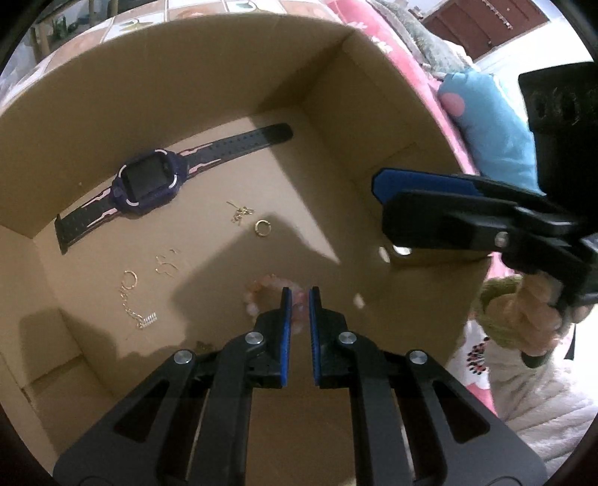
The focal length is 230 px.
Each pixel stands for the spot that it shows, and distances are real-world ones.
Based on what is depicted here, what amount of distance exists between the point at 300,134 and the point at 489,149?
398mm

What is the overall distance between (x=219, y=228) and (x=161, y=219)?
44 millimetres

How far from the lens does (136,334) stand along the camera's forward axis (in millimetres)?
117

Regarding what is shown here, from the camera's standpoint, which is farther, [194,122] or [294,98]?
[294,98]

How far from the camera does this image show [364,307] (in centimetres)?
20.5

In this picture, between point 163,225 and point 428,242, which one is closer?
point 428,242

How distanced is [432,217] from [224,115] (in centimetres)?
17.1

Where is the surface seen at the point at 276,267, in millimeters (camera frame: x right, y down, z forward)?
(-19, 22, 173)

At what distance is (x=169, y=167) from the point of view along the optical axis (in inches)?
5.37

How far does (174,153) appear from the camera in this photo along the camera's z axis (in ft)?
0.466

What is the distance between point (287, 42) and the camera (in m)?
0.112

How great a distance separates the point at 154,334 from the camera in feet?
0.404

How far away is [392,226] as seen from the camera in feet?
0.234

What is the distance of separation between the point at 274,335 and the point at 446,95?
502mm

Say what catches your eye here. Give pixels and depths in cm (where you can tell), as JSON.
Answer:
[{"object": "blue cushion", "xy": [492, 123]}, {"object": "fine chain", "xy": [123, 296]}, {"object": "pink bead bracelet", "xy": [257, 295]}, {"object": "gold ring", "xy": [262, 227]}, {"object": "open cardboard box", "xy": [337, 130], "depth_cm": 20.0}]

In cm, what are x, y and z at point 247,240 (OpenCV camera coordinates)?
(-3.9, 0.2, 16.7)

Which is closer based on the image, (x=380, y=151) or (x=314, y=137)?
(x=380, y=151)

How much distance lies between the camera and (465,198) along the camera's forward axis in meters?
0.061
